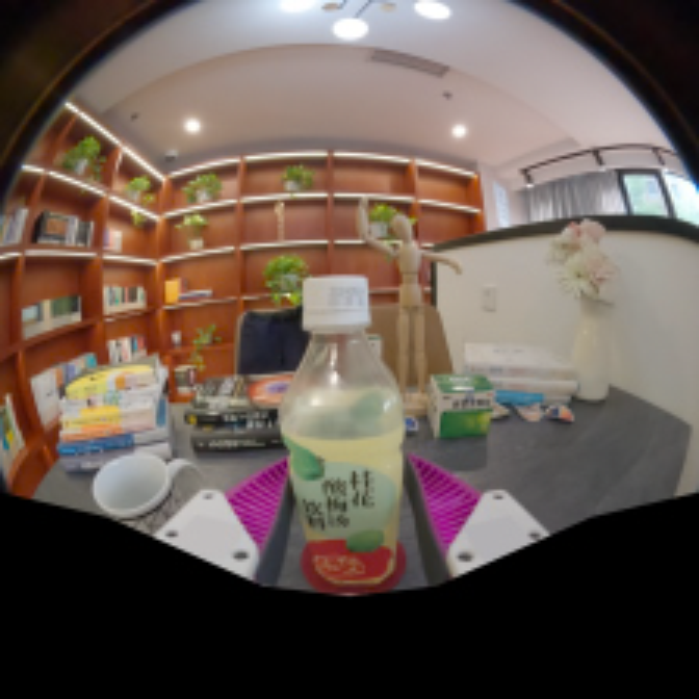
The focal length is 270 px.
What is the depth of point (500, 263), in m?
0.84
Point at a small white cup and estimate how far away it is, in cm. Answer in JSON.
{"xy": [148, 485], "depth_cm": 15.4}
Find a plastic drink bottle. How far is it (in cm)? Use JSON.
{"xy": [344, 429], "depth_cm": 9.9}
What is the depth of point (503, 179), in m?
2.23
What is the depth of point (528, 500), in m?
0.20
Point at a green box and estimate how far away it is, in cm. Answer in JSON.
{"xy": [457, 407], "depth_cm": 34.3}
